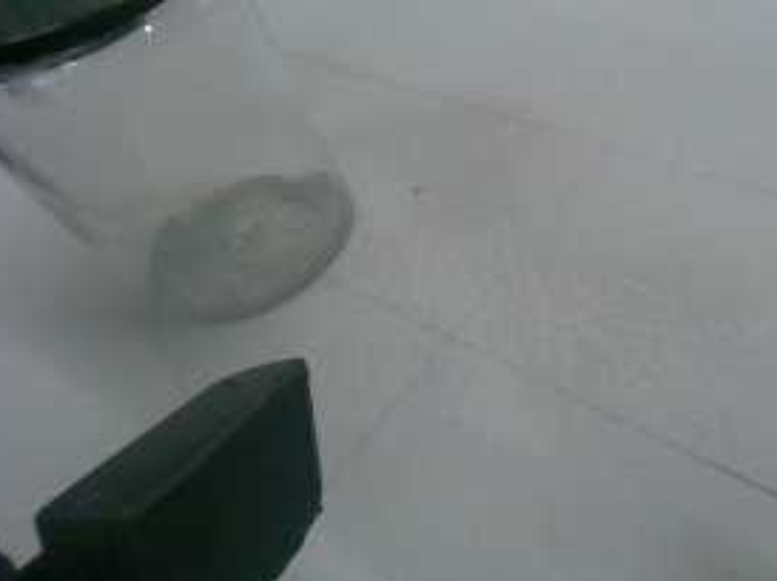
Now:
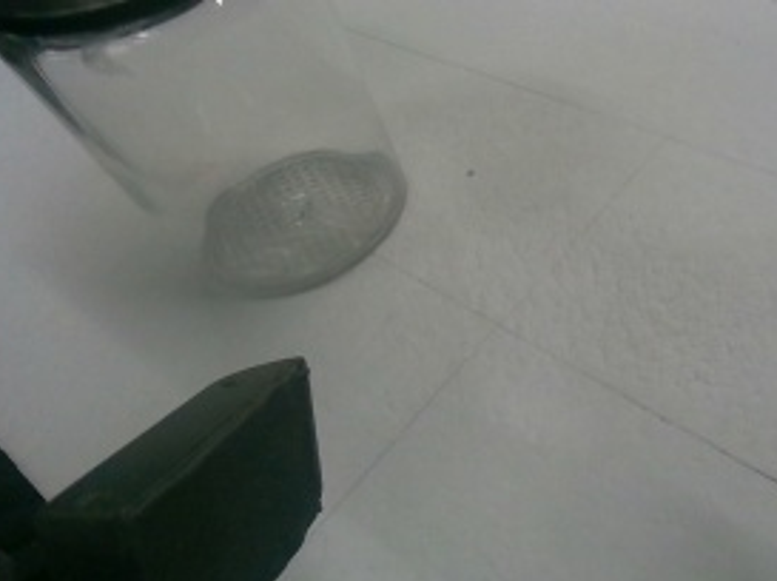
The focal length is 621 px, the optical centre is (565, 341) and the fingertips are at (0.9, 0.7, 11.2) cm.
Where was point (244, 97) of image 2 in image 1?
[181, 125]
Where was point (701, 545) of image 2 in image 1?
[665, 542]
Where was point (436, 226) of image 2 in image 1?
[384, 243]
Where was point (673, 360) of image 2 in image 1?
[621, 360]
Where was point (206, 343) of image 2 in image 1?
[154, 373]
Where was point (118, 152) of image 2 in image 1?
[53, 185]
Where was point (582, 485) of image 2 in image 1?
[538, 488]
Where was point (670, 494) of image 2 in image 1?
[625, 491]
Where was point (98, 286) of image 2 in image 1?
[39, 322]
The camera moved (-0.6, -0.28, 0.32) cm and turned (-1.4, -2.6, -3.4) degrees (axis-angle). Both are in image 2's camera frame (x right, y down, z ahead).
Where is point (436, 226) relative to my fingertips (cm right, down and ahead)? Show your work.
In image 1: (384, 243)
Lens distortion: small
With the camera's turn undone = (384, 243) rotated by (1.4, 2.6, 3.4) degrees = (420, 219)
Parallax in x = 420 - 436 = -16 px
Pixels from centre = 420 - 565 = -145 px
Depth = (focal length * move right - pixels from centre * move ahead) / parallax = (621 * (-0.6) - (-145) * 0.32) / (-16) = (-372.6 - (-46.4)) / (-16) = -326.2 / (-16) = 20.4 cm
Right of the camera = (x - centre x) * depth / focal length = (436 - 565) * 20.4 / 621 = -4.2 cm
Down from the camera = (y - centre y) * depth / focal length = (226 - 341) * 20.4 / 621 = -3.8 cm
From the fingertips = (right, down, depth) - fingertips = (-4.2, -3.8, 20.4) - (0.9, 0.7, 11.2) = (-5.1, -4.5, 9.2) cm
Between the fingers? no
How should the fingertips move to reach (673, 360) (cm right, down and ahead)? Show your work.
In image 1: (621, 360)
Lens distortion: small
With the camera's turn undone = (621, 360) rotated by (1.4, 2.6, 3.4) degrees = (649, 349)
Parallax in x = 649 - 673 = -24 px
Pixels from centre = 649 - 565 = 84 px
Depth = (focal length * move right - pixels from centre * move ahead) / parallax = (621 * (-0.6) - 84 * 0.32) / (-24) = (-372.6 - 26.88) / (-24) = -399.48 / (-24) = 16.6 cm
Right of the camera = (x - centre x) * depth / focal length = (673 - 565) * 16.6 / 621 = 2.9 cm
Down from the camera = (y - centre y) * depth / focal length = (360 - 341) * 16.6 / 621 = 0.5 cm
From the fingertips = (right, down, depth) - fingertips = (2.9, 0.5, 16.6) - (0.9, 0.7, 11.2) = (2.0, -0.2, 5.4) cm
Between the fingers? no
